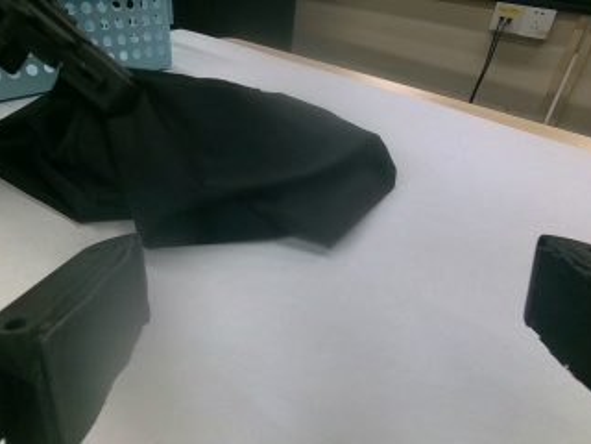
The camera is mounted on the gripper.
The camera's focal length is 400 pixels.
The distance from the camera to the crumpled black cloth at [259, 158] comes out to 24.9 centimetres.
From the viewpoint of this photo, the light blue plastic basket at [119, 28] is 39.9 centimetres away.
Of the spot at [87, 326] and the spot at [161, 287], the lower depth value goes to the spot at [87, 326].
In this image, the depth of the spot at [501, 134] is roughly 37.4 centimetres.
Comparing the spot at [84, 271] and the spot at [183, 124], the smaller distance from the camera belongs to the spot at [84, 271].
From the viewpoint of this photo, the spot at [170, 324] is 17.6 centimetres away.
